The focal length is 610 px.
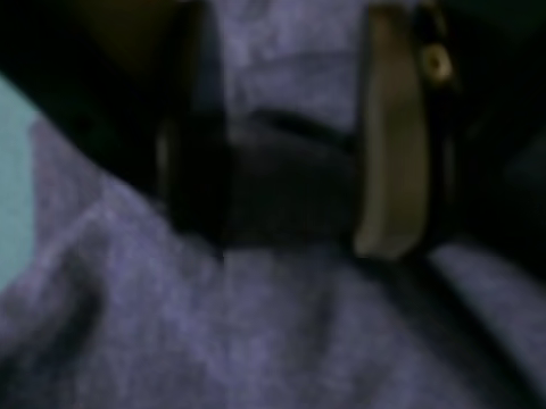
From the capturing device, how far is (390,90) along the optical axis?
82 mm

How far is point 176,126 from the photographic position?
0.085m

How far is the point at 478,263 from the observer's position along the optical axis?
0.401 feet

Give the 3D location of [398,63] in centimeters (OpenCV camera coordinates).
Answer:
(1.7, -2.0, 8.2)

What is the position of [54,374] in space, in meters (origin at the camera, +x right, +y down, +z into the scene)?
(-0.048, 0.037, 0.139)

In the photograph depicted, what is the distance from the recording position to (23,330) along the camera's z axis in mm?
138

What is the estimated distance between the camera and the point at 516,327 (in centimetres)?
11.8

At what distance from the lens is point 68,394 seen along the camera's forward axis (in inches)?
5.44

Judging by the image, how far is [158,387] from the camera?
0.443 ft

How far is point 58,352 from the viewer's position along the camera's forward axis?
13.9 cm

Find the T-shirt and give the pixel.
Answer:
(364,383)
